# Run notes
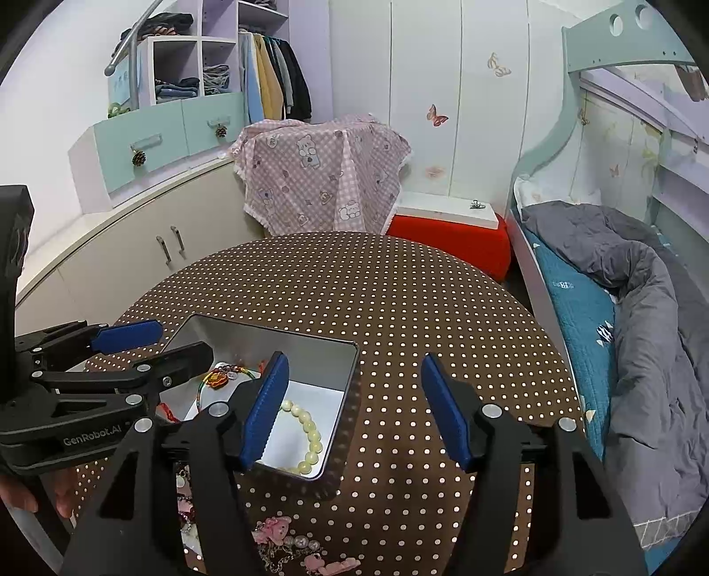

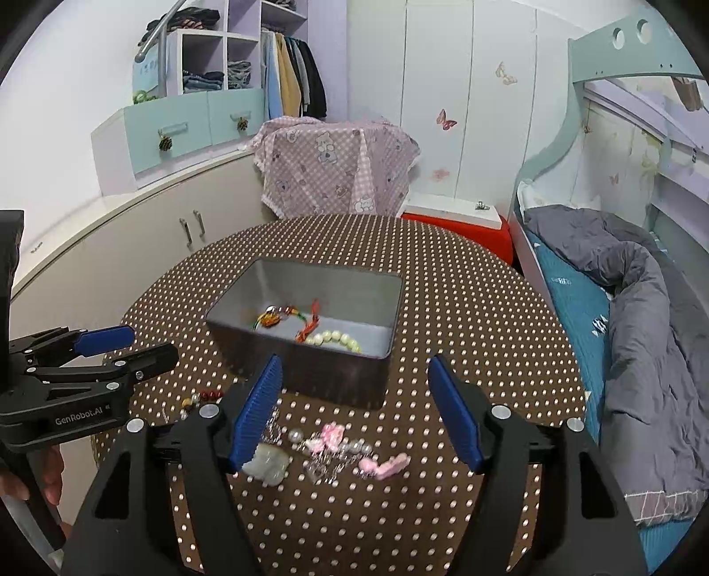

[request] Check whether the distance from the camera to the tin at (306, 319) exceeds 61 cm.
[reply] No
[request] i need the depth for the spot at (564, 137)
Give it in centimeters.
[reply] Roughly 106.0 cm
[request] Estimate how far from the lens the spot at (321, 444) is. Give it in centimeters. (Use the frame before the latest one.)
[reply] Roughly 17.5 cm
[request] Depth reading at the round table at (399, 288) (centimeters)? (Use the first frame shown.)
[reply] Roughly 32.4 cm
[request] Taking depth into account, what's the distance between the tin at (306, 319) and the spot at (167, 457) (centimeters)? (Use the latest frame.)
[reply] Roughly 22.4 cm
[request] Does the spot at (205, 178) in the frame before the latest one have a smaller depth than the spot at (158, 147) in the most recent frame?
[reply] No
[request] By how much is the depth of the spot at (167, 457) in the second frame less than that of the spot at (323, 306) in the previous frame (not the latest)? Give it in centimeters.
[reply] 24.7 cm
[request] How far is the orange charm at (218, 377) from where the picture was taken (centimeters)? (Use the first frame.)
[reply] Roughly 21.4 cm
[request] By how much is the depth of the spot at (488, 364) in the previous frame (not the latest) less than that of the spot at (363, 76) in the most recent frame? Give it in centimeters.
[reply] 105.5 cm
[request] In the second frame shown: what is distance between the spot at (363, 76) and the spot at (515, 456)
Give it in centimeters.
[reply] Roughly 181.3 cm
